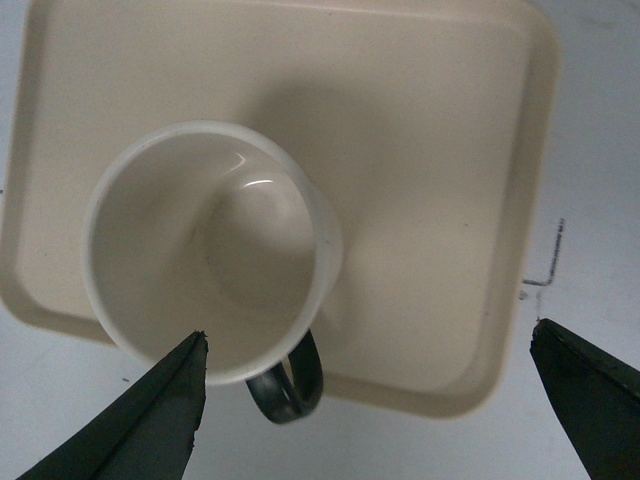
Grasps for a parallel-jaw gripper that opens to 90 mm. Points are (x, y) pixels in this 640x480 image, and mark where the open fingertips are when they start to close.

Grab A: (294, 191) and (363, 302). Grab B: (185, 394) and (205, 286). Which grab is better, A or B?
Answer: B

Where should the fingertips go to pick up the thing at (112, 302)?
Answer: [[239, 208], [273, 86]]

